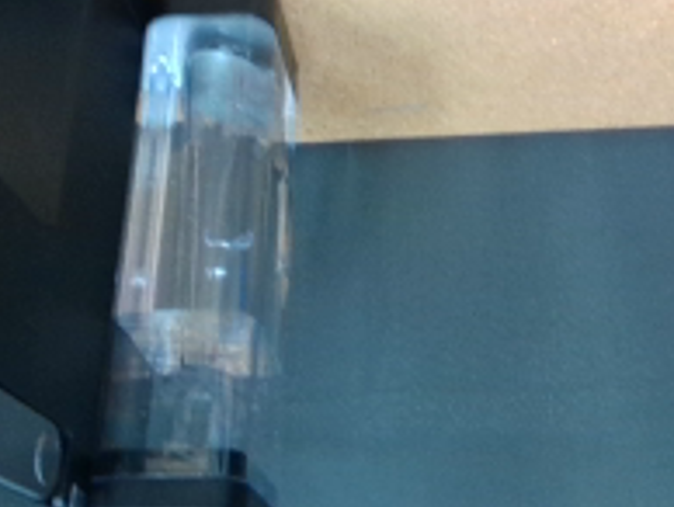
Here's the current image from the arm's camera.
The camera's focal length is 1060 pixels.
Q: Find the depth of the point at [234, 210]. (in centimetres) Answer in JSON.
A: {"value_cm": 58.6}
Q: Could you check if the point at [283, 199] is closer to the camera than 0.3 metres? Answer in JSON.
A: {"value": false}
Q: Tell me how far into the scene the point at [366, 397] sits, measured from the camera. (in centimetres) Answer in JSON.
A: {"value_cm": 72.9}
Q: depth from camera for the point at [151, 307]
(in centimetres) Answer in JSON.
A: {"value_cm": 55.4}
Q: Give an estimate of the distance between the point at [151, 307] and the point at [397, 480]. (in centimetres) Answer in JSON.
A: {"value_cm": 23.6}
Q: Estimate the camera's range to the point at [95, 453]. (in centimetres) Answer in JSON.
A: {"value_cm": 52.3}
